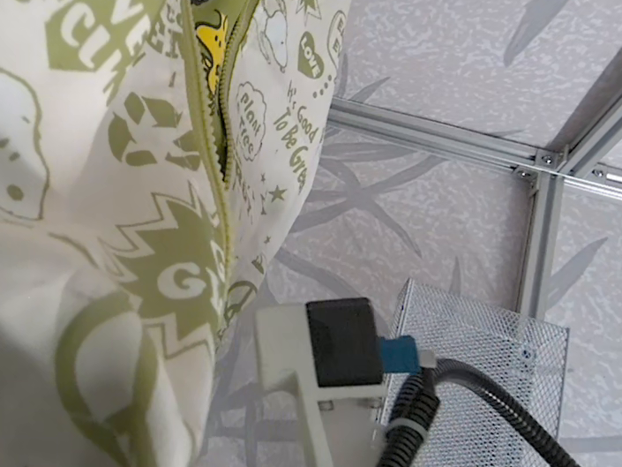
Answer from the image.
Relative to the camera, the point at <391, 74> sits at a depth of 0.93 m.
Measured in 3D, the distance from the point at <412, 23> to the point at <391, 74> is 0.10 m.
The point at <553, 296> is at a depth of 0.95 m.
